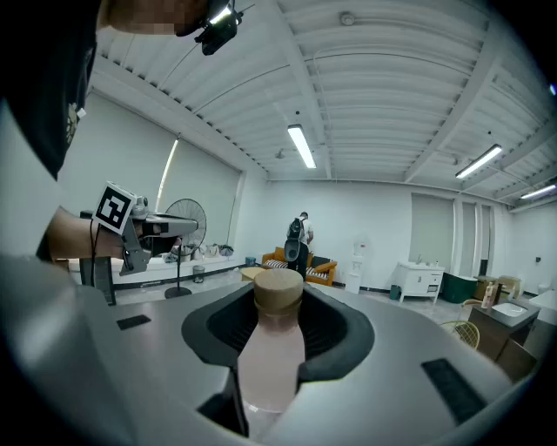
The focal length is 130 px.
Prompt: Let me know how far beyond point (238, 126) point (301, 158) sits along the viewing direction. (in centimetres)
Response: by 92 cm

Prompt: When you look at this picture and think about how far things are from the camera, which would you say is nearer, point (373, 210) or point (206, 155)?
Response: Point (206, 155), I think.

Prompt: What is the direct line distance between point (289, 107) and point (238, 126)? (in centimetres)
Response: Estimated: 101 cm.

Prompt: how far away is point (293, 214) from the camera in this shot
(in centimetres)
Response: I'd say 372 cm.

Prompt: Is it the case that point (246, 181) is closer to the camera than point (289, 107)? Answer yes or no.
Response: no

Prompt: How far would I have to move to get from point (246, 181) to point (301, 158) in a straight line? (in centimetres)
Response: Close to 148 cm.

